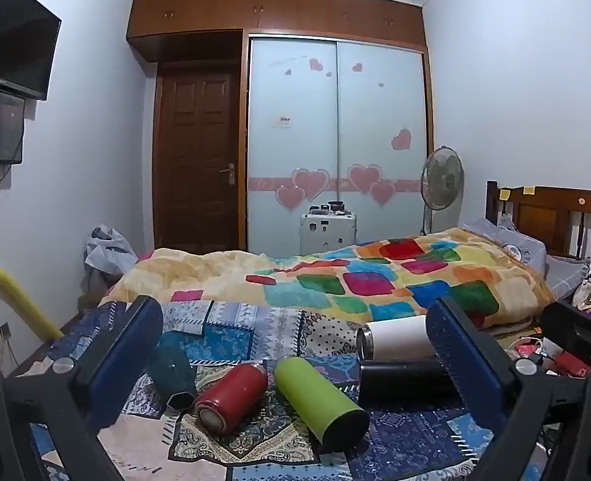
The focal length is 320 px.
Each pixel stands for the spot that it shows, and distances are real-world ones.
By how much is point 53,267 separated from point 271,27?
7.340 ft

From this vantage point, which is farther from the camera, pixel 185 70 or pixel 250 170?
pixel 185 70

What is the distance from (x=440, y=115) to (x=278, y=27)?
1467 millimetres

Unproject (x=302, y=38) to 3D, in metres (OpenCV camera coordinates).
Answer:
(0.058, -1.562, 2.117)

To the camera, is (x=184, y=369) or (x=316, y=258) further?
(x=316, y=258)

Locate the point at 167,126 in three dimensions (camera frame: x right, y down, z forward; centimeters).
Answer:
(-123.5, -106.9, 271.5)

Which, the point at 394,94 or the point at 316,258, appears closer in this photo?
the point at 316,258

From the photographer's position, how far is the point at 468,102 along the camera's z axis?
1.80m

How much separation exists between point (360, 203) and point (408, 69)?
121.3 cm

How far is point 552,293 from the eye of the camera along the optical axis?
0.91m

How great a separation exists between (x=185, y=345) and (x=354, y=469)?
1.693 ft

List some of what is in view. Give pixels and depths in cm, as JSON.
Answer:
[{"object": "colourful blanket", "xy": [372, 278], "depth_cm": 105.8}, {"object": "fan", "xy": [440, 180], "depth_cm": 189.3}, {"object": "dark teal cup", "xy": [171, 373], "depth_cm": 40.3}]

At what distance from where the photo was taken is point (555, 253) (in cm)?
116.6

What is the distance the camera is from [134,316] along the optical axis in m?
0.10

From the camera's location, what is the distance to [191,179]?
283.8cm

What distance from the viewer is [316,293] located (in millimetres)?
902

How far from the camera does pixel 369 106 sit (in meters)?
2.28

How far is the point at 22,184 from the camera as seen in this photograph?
3.426 ft
